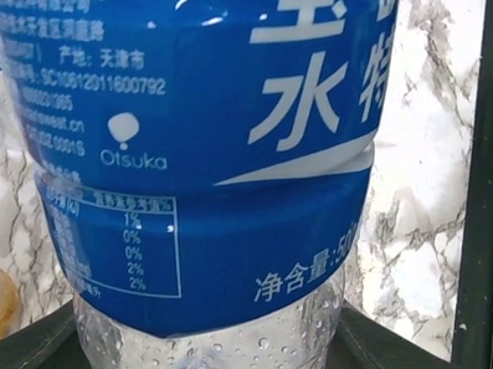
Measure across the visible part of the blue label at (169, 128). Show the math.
Real span ≈ 4.5 cm
Edges: (25, 128), (375, 128)
Span in pixels = 375 - 25 = 350 px
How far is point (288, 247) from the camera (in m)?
0.07
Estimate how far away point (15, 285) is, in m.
0.35
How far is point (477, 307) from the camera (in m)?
0.37
